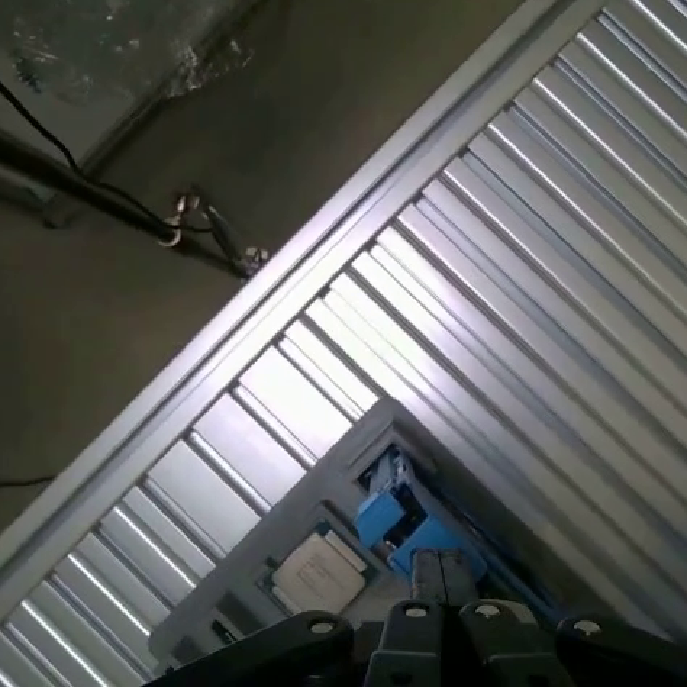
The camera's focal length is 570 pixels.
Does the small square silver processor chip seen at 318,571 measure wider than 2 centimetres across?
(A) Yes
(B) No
A
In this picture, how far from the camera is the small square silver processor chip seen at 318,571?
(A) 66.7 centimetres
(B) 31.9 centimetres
B
